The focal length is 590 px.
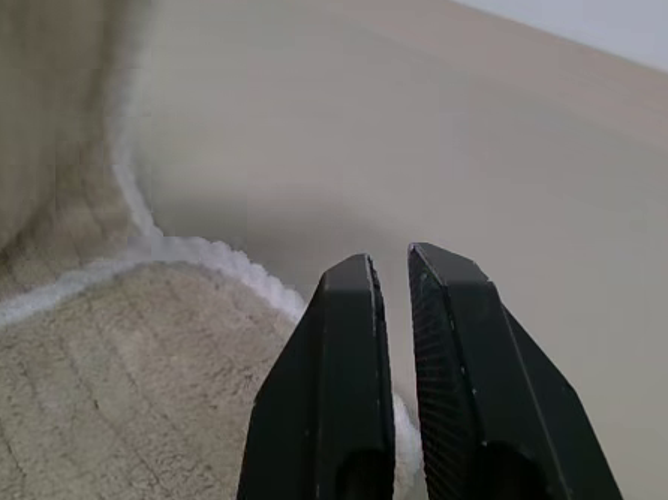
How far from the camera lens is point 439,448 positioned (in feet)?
0.230

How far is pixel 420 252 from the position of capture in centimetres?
9.1

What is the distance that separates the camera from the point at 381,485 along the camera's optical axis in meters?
0.062

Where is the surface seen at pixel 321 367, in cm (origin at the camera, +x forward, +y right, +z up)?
(6.7, -0.1, -1.3)

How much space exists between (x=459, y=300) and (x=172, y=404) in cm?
10.7

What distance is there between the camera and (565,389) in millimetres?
66

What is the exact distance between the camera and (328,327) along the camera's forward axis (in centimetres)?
7.2

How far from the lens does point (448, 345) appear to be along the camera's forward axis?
0.070 metres

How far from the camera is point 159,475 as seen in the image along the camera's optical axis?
142mm

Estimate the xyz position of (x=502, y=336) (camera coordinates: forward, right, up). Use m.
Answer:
(0.070, 0.020, -0.010)

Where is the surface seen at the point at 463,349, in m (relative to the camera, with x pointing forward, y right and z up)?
(0.068, 0.015, -0.011)

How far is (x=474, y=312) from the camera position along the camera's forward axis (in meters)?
0.073

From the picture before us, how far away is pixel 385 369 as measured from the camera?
0.219 ft
